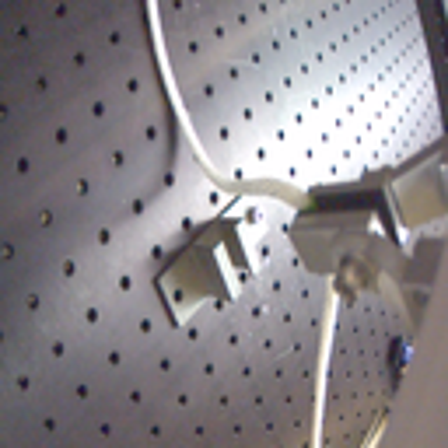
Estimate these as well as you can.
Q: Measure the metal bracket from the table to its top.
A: 2.7 centimeters
